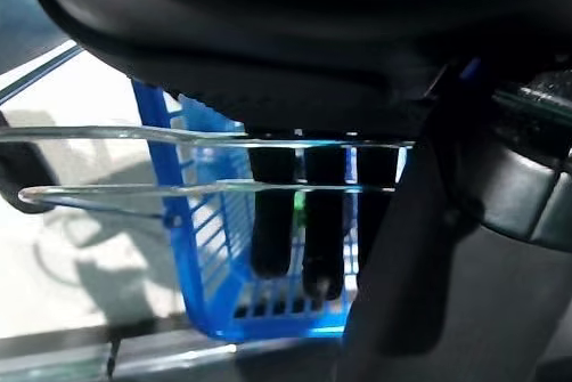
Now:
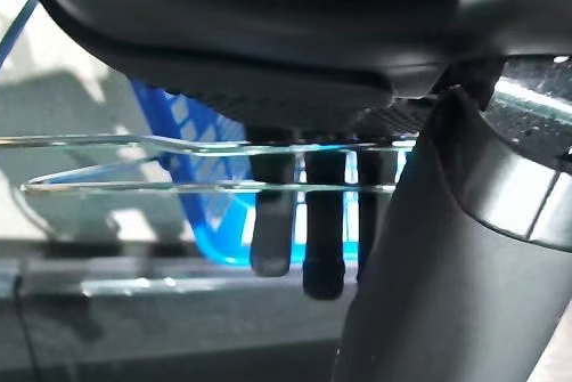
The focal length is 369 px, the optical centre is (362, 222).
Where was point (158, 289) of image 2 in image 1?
[241, 354]
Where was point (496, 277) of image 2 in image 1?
moved
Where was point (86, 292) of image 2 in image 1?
[173, 366]
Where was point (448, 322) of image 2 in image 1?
moved
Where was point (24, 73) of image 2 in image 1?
[103, 166]
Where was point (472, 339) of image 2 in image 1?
moved
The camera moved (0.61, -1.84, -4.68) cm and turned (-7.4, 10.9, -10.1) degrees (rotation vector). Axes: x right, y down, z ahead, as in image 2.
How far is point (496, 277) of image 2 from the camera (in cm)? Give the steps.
Match in image 1: it moved, so can't triangulate
Depth ≈ 6.3 cm
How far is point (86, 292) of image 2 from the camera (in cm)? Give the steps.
Match in image 1: (173, 366)
Lens distortion: small
Corrected for the turn = (173, 366) rotated by (7.4, -10.9, 10.1) degrees = (62, 284)
Shift in x = 62 - 86 = -24 px
Pixels from centre = 62 - 362 = -300 px
Depth = (focal length × move right - pixels from centre × move ahead) / shift = (369 × 0.61 - (-300) × (-4.68)) / (-24) = (225.09 - 1404) / (-24) = -1178.91 / (-24) = 49.1 cm
